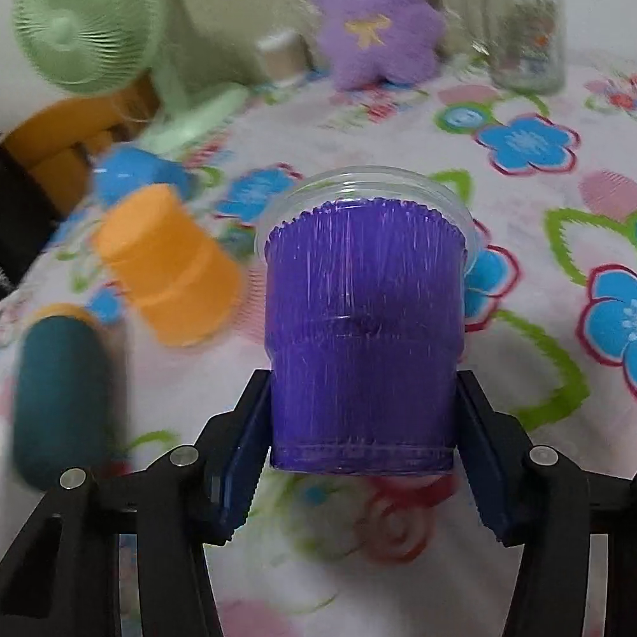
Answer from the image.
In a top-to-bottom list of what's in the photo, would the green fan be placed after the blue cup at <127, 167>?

No

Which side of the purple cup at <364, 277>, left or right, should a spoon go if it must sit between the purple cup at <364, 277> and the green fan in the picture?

Left

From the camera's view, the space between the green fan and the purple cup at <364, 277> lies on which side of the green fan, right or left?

Right

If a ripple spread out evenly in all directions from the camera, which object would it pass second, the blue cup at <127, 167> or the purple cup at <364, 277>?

The blue cup

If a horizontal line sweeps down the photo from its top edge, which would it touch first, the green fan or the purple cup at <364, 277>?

The green fan

